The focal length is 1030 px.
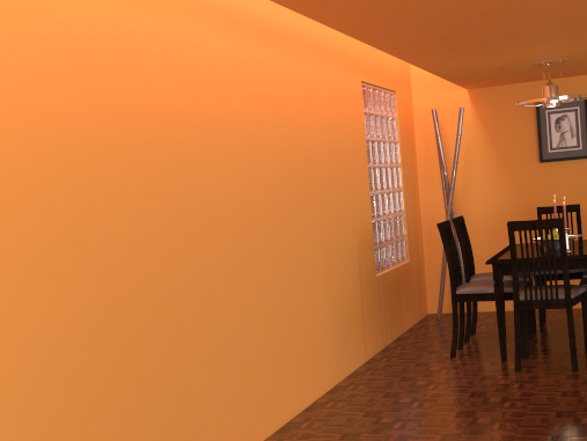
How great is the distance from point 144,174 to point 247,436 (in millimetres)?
1333

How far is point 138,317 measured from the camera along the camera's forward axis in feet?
11.0

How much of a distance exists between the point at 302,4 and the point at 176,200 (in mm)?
827

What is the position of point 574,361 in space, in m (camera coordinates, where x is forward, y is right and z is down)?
(5.48, 1.45, 0.74)

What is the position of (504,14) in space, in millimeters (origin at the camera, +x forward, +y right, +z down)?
(4433, 869, -856)

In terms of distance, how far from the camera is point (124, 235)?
3.29 metres

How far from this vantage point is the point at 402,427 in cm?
448

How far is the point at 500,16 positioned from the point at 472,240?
380 centimetres

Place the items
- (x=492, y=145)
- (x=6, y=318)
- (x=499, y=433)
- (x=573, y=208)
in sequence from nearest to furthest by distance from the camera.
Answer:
1. (x=6, y=318)
2. (x=499, y=433)
3. (x=573, y=208)
4. (x=492, y=145)

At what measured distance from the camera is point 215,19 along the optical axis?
166 inches

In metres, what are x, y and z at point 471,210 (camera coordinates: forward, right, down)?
(8.11, 1.36, -0.08)

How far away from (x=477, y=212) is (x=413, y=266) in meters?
0.71

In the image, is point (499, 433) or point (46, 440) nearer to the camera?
point (46, 440)

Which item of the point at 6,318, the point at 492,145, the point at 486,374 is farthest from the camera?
the point at 492,145

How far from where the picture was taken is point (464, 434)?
4292 millimetres

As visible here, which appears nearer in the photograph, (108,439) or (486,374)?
(108,439)

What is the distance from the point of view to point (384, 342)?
6733 millimetres

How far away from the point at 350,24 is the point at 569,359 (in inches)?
101

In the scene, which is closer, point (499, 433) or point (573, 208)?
point (499, 433)

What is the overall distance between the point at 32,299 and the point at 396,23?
224 centimetres

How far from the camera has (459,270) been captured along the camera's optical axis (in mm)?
6384

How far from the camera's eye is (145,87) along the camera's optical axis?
353cm

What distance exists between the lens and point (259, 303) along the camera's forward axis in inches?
177
